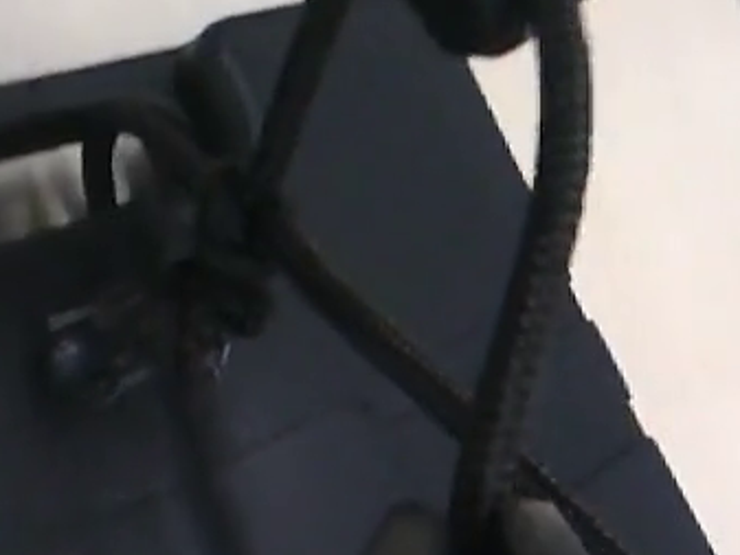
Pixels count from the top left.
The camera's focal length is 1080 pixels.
Quick one: depth of the point at (376, 145)? I need it in centimeters. Format: JSON

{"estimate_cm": 29.5}

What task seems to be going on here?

It looks like a dark cord is being handled or tied, though the exact task isn't clear.

Range to the spot near (185, 297)? I need it in centimeters. Format: JSON

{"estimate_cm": 25.2}

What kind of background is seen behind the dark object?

A plain, pale surface

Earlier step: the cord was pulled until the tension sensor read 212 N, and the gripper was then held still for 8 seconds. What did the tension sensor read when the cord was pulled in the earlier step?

212 N

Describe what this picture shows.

A blurry close-up shows dark cords, some joined in a knot-like tangle, in front of a dark, flat-sided object with a pale background.

